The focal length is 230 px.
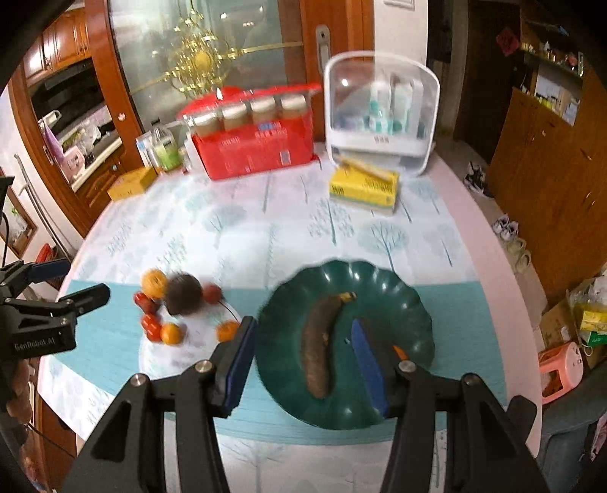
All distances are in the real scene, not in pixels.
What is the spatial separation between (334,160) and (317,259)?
27.9 cm

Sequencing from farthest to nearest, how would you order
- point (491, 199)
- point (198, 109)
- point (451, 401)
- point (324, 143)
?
point (491, 199) > point (324, 143) > point (198, 109) > point (451, 401)

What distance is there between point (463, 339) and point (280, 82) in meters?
0.767

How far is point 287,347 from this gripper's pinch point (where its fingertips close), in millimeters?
180

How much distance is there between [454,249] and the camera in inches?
14.57

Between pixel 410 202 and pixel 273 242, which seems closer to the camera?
pixel 273 242

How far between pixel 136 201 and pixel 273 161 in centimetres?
44.9

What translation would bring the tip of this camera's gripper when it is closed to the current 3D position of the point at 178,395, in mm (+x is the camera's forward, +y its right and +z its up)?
(-70, -43, -8)

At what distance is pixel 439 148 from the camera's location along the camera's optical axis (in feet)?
6.755

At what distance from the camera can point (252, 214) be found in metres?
0.461

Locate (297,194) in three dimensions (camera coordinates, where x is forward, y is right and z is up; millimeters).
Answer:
(489, -15, 144)

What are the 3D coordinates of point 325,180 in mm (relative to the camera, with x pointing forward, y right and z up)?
(514, 48, 187)

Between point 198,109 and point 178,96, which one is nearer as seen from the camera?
point 198,109

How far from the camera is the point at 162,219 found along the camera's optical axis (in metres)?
0.488

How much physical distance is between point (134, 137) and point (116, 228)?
0.368m

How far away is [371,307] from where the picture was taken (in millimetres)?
316

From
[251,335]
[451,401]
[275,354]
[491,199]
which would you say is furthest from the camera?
[491,199]

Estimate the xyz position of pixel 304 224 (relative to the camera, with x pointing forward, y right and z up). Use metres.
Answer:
(0.432, -0.001, 0.069)

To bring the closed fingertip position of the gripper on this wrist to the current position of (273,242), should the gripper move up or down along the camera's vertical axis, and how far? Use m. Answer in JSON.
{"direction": "up", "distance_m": 0.070}

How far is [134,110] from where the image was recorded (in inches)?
19.73

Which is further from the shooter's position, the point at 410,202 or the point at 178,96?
the point at 178,96

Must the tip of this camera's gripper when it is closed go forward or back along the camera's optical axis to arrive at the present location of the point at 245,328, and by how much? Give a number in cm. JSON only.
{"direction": "back", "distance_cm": 2.5}

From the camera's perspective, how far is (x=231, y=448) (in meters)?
0.213

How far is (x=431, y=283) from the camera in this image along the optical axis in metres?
0.335

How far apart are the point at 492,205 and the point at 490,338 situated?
1.855 m

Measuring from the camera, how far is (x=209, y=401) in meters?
0.063

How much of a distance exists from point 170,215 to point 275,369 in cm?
44.3
